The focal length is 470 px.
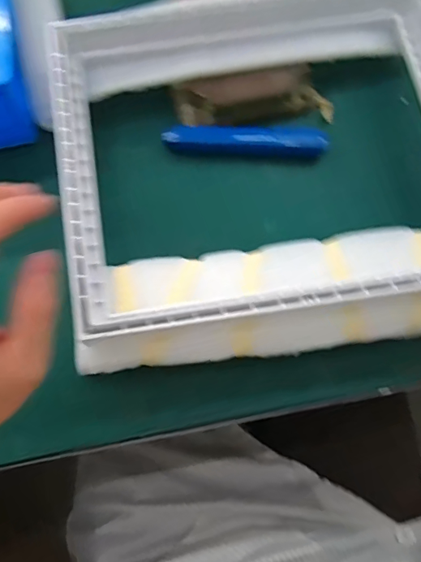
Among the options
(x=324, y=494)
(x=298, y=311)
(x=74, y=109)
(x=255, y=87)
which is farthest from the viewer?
(x=324, y=494)

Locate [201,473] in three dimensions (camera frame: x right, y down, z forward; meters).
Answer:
(-0.013, 0.218, 0.534)

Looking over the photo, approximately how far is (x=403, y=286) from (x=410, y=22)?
0.237 m

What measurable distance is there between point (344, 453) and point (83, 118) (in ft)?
1.437

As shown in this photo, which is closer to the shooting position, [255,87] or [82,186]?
[82,186]

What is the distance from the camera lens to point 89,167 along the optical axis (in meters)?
0.376

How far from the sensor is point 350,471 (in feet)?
1.755

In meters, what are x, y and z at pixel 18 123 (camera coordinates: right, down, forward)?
(-0.169, -0.137, 0.401)

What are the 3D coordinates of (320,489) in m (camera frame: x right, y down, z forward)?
(0.119, 0.232, 0.535)

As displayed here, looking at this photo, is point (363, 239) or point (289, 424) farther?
point (289, 424)

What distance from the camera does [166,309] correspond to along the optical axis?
0.344 meters

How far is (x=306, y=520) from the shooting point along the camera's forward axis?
506 mm

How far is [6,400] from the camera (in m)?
0.238

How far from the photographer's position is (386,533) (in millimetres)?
511

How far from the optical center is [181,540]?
1.600ft

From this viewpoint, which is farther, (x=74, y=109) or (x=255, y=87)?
(x=255, y=87)

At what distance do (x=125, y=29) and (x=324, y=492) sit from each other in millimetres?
507

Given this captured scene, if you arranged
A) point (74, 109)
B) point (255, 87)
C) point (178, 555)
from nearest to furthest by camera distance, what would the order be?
point (74, 109), point (255, 87), point (178, 555)

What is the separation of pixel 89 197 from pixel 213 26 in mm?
189

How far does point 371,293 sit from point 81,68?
302 mm

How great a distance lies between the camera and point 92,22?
1.291ft

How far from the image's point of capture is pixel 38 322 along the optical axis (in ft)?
0.777

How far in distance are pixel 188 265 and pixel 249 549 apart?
0.307 meters
